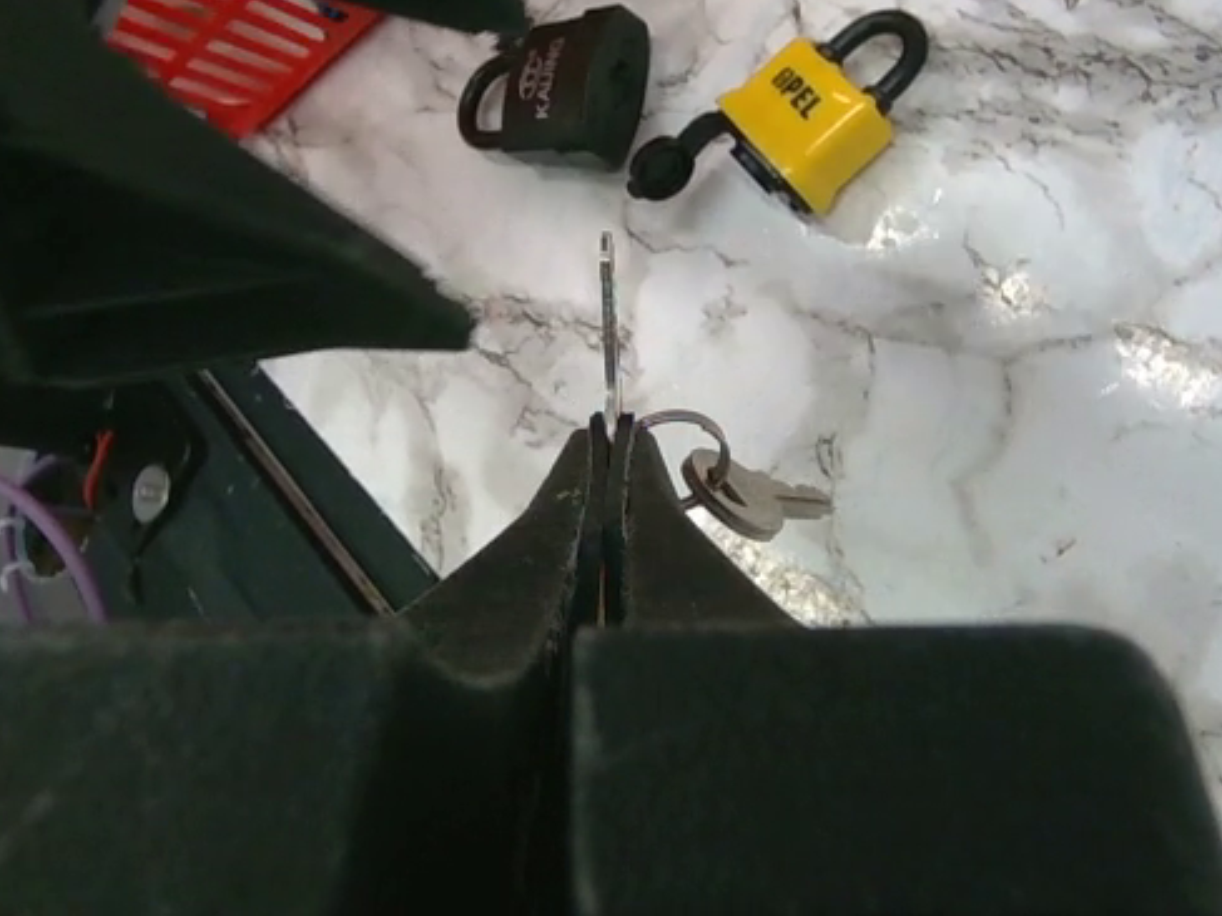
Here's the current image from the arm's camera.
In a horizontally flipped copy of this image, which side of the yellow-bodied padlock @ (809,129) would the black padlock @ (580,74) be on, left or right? right
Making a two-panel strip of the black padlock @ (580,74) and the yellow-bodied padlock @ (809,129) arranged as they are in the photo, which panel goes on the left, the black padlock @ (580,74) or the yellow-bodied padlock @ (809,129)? the black padlock
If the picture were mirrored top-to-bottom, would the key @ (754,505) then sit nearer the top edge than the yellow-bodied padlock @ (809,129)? yes
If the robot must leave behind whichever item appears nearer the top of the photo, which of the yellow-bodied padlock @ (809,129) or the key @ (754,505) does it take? the key
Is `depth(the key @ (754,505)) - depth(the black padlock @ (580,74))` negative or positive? negative
